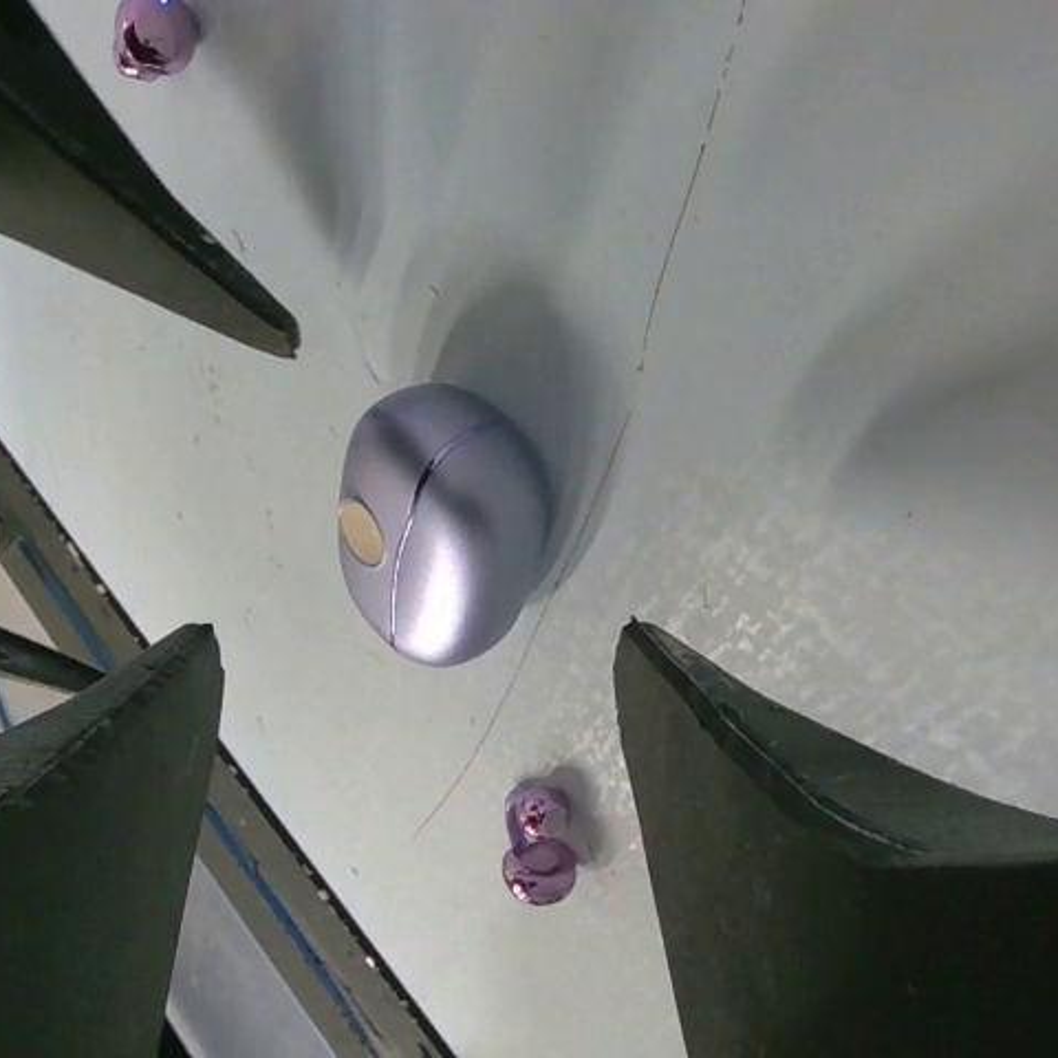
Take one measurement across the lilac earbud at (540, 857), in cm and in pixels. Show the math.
Physical size: about 2.9 cm
Endpoints: (540, 785), (540, 904)
Size in pixels = 904 - 785 = 119 px
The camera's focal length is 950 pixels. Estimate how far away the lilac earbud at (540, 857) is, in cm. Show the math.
Depth = focal length * physical size / size in pixels = 950 * 2.9 / 119 = 23.2 cm
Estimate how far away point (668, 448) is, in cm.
16.4
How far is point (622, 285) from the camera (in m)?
0.157
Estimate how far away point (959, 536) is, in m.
0.132
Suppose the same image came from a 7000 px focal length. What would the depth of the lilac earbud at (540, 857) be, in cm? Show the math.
Depth = focal length * physical size / size in pixels = 7000 * 2.9 / 119 = 170.6 cm
